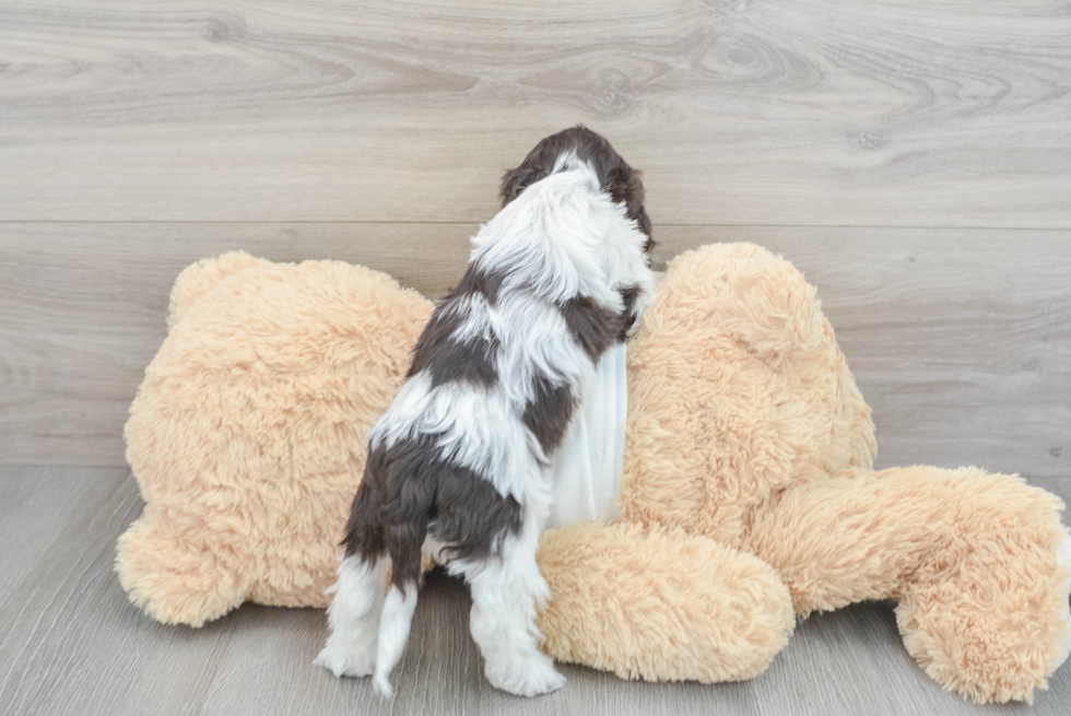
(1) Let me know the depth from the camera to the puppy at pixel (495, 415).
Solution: Looking through the camera, the puppy at pixel (495, 415) is about 28.3 inches away.
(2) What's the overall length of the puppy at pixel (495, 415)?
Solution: The longest visible dimension of the puppy at pixel (495, 415) is 15.7 inches.
